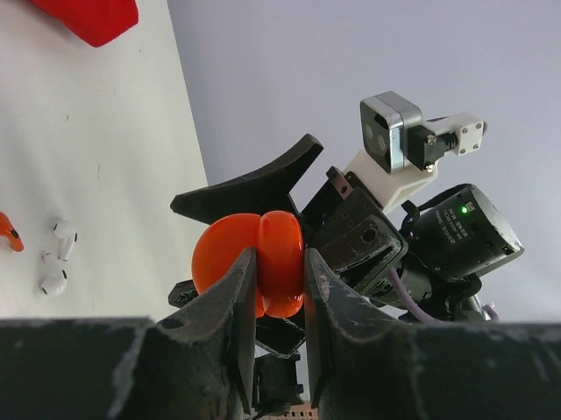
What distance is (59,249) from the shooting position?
0.909 feet

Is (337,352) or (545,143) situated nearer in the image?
(337,352)

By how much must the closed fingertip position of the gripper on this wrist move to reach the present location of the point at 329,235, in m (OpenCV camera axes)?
(0.030, -0.002, 0.073)

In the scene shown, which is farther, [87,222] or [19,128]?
[87,222]

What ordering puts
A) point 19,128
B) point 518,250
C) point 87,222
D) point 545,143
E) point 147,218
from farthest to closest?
point 545,143 > point 147,218 > point 87,222 > point 19,128 > point 518,250

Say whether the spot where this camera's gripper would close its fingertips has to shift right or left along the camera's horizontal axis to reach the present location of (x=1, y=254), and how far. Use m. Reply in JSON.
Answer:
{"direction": "left", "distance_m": 0.188}

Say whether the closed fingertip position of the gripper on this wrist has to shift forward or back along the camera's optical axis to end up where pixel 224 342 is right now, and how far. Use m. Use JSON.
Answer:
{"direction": "back", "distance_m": 0.082}

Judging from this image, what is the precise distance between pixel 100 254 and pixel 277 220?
0.258 meters

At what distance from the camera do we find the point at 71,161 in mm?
308

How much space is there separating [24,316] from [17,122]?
14.3 centimetres

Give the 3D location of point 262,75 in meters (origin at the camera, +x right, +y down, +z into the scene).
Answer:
(-0.050, -0.284, 0.724)

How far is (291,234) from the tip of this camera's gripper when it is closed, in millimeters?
12

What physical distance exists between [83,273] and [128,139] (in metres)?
0.185

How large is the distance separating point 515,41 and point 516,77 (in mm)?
71

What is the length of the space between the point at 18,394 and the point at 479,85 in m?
0.860

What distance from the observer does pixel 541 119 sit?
0.735m

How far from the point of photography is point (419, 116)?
0.197 metres

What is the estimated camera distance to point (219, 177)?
78.6 cm

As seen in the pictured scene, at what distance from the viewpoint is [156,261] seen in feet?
1.447

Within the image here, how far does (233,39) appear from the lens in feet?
2.319

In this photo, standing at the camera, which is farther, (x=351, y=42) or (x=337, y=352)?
(x=351, y=42)

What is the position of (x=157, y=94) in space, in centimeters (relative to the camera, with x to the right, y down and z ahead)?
(-19.9, -17.7, 52.5)

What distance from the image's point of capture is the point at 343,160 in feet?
2.518

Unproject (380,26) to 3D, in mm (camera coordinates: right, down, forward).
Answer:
(193, -374, 692)

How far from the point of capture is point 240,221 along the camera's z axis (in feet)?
0.516

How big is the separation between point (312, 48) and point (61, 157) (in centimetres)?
56.1

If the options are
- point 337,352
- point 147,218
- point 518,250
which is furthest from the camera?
point 147,218
